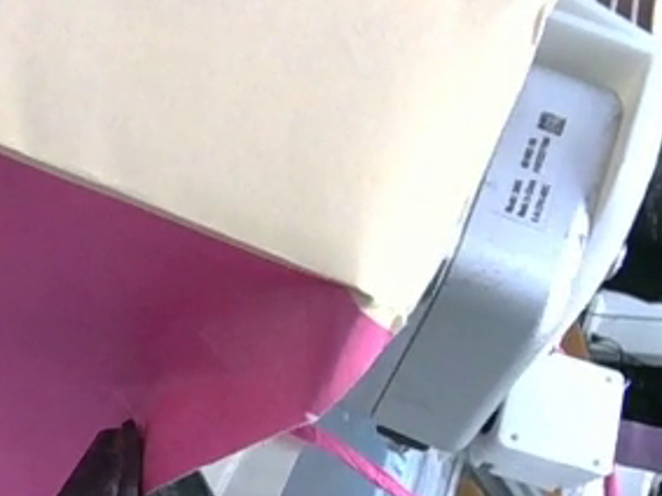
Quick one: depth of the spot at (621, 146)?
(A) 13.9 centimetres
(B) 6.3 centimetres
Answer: (A)
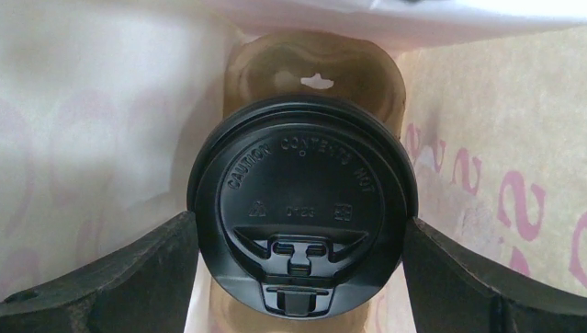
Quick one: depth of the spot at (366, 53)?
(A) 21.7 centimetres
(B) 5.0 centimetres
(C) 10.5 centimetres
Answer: (A)
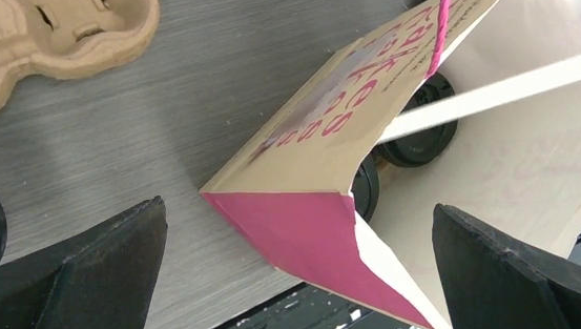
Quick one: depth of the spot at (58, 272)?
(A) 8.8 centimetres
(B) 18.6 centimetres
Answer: (A)
